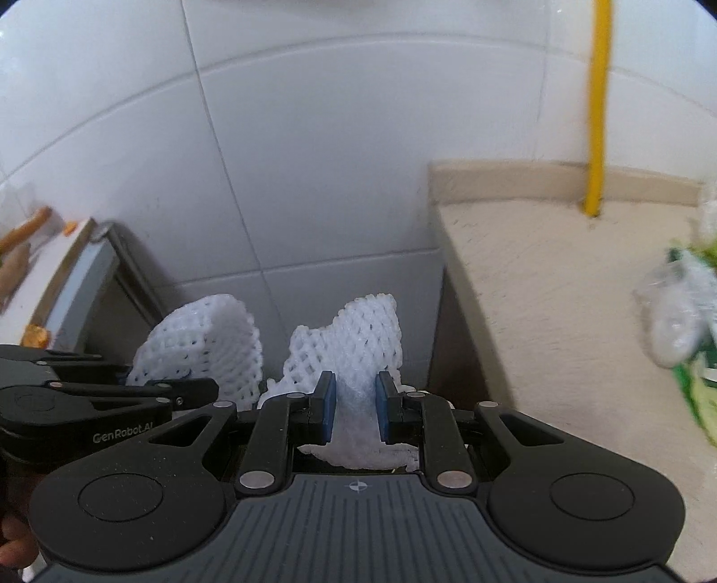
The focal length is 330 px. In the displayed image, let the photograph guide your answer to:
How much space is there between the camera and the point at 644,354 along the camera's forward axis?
0.182 metres

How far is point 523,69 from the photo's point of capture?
230mm

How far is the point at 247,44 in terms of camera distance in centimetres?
20.7

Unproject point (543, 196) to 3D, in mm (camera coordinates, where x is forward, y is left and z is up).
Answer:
(317, -205, 118)

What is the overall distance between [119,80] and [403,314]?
0.456 meters

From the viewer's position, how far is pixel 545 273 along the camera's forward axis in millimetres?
247

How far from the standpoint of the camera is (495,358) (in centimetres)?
20.7

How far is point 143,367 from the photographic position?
0.555 feet

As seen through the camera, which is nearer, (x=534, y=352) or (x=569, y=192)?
(x=534, y=352)

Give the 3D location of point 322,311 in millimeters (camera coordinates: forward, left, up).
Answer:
(457, 50, -11)

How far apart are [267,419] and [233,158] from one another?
0.287 meters

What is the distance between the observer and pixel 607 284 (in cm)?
23.3

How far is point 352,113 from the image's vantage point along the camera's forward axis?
0.266 meters

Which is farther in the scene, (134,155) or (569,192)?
(569,192)

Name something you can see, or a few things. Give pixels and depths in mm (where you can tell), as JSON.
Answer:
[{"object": "crumpled green-and-white plastic wrapper", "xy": [685, 314]}, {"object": "white tiled wall", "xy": [313, 157], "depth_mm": 297}, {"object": "beige counter", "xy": [560, 314], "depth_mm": 218}, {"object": "yellow pipe", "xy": [598, 112], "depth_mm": 235}]

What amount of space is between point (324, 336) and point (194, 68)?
0.859ft

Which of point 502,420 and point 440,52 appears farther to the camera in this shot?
point 440,52

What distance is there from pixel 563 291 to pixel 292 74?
11.36 inches
